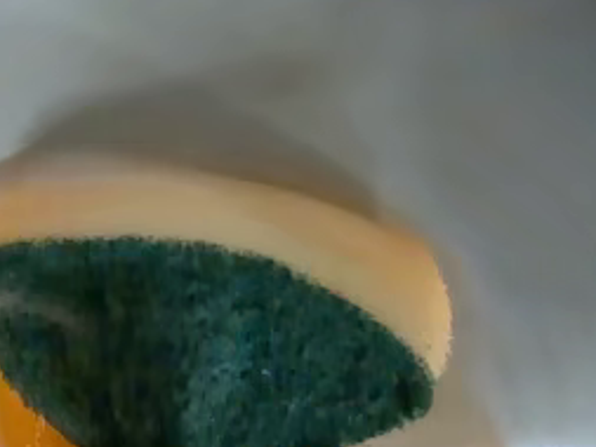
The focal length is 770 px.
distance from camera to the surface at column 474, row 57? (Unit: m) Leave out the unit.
0.114
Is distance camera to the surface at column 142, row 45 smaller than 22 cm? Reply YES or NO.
YES
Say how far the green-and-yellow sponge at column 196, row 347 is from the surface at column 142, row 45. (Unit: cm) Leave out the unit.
4.0
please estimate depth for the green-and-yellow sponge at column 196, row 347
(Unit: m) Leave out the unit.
0.098
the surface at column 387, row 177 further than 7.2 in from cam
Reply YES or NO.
NO
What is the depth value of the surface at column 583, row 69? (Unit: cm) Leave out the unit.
12.0
